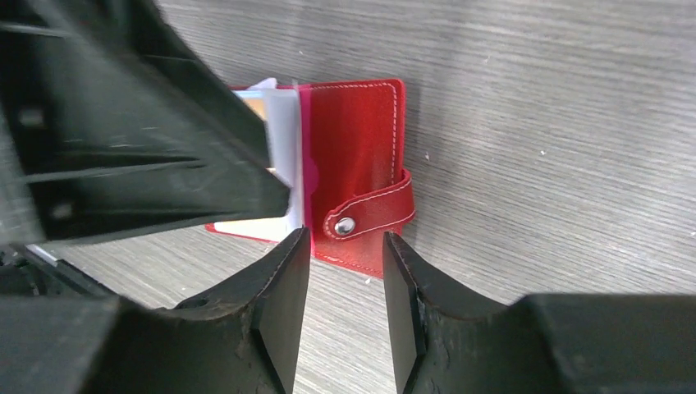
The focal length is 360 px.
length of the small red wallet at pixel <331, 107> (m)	0.104
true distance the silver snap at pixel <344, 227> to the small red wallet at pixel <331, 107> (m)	0.064
